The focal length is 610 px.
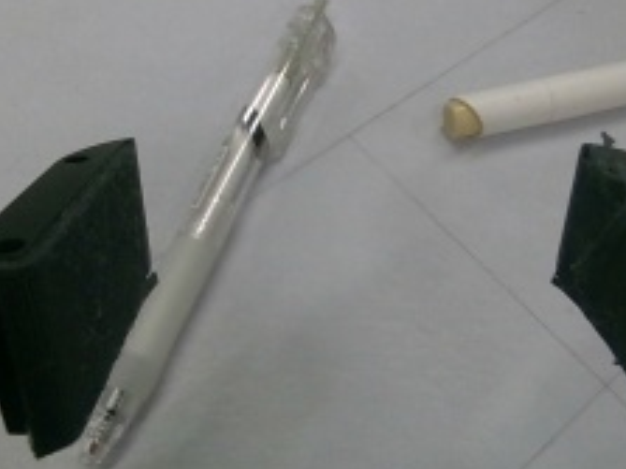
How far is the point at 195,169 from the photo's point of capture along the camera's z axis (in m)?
0.17

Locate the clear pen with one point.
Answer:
(211, 217)

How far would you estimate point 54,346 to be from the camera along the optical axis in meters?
0.08

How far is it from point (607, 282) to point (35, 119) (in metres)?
0.16

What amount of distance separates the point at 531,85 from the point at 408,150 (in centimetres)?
3.9

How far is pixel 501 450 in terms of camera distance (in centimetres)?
13.3

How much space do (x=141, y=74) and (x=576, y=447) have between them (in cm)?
15.5

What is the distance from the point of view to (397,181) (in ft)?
0.55

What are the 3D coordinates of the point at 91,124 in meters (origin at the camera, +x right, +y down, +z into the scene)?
(-0.064, -0.031, 0.175)

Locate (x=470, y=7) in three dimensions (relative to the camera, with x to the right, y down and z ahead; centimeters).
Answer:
(5.2, -7.5, 20.1)

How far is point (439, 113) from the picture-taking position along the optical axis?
0.587 feet

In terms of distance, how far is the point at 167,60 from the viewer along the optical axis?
0.19 metres

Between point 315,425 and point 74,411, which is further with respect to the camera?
point 315,425

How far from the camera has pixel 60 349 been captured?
0.08 metres

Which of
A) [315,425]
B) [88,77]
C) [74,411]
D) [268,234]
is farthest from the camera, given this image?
[88,77]

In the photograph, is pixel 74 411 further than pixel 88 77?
No

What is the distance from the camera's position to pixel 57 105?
179 mm

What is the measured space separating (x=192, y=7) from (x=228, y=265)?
0.314 ft
